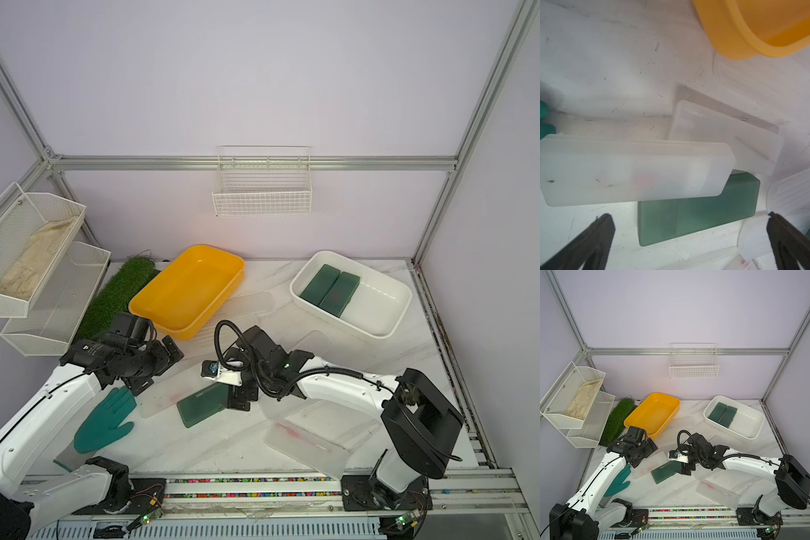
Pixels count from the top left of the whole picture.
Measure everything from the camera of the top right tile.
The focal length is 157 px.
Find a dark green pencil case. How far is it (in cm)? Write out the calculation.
Location: (698, 206)
Edge pixels: (637, 224), (758, 191)
Size in the image = sqrt((758 - 637)^2 + (224 - 191)^2) = 125 px
Physical size ≈ 19.6 cm
Distance = focal length * physical size / size in the image = 157 * 19.6 / 125 = 24.6 cm
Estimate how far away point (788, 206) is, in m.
0.350
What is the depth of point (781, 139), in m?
0.268
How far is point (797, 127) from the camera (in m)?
0.312
